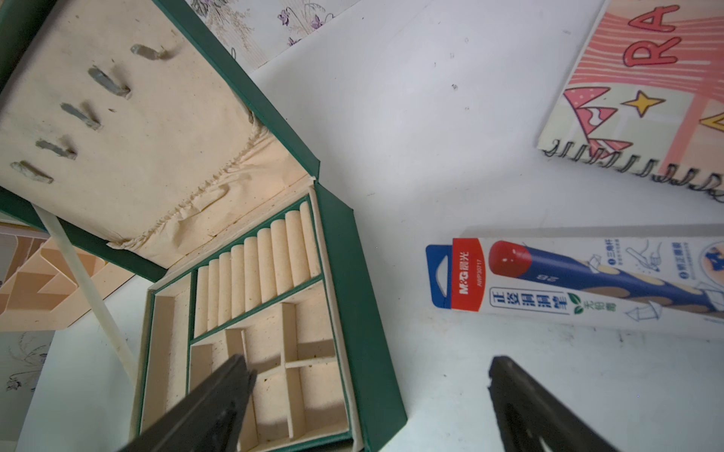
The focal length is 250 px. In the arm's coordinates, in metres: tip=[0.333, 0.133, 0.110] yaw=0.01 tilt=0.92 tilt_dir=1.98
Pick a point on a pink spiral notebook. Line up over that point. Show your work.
Pink spiral notebook: at (637, 118)
Going straight down, the gripper lands at: (432, 349)
Offset right in the picture ≈ 0.143 m
Offset up in the picture ≈ 0.134 m
Picture right, in the arm's axes = (cos(yaw), sin(yaw)) = (cos(0.01), sin(0.01)) = (1.000, 0.010)
Picture up, in the arm's axes = (-sin(yaw), cos(yaw)) = (-0.010, 1.000)
Move = offset right × picture right + offset up × picture up = 0.143 × (1.000, 0.010) + 0.134 × (-0.010, 1.000) = (0.142, 0.135) m
New position = tip + move = (0.333, 0.133) + (0.142, 0.135) = (0.475, 0.268) m
Length of the move = √(0.142² + 0.135²) = 0.196 m
Already lined up (within 0.02 m)? 0.196 ≥ 0.02, so no
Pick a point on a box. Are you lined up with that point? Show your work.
Box: at (174, 164)
Going straight down, the gripper lands at: (432, 349)
Offset right in the picture ≈ -0.180 m
Offset up in the picture ≈ 0.132 m
Picture right, in the arm's axes = (cos(yaw), sin(yaw)) = (cos(0.01), sin(0.01)) = (1.000, 0.010)
Picture up, in the arm's axes = (-sin(yaw), cos(yaw)) = (-0.010, 1.000)
Move = offset right × picture right + offset up × picture up = -0.180 × (1.000, 0.010) + 0.132 × (-0.010, 1.000) = (-0.181, 0.130) m
New position = tip + move = (0.333, 0.133) + (-0.181, 0.130) = (0.152, 0.263) m
Length of the move = √((-0.181)² + 0.130²) = 0.223 m
Lined up (within 0.02 m)? 0.223 ≥ 0.02, so no
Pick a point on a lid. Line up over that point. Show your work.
Lid: at (141, 151)
Going straight down, the gripper lands at: (432, 349)
Offset right in the picture ≈ -0.192 m
Offset up in the picture ≈ 0.135 m
Picture right, in the arm's axes = (cos(yaw), sin(yaw)) = (cos(0.01), sin(0.01)) = (1.000, 0.010)
Picture up, in the arm's axes = (-sin(yaw), cos(yaw)) = (-0.010, 1.000)
Move = offset right × picture right + offset up × picture up = -0.192 × (1.000, 0.010) + 0.135 × (-0.010, 1.000) = (-0.193, 0.133) m
New position = tip + move = (0.333, 0.133) + (-0.193, 0.133) = (0.140, 0.266) m
Length of the move = √((-0.193)² + 0.133²) = 0.234 m
Already lined up (within 0.02 m)? 0.234 ≥ 0.02, so no
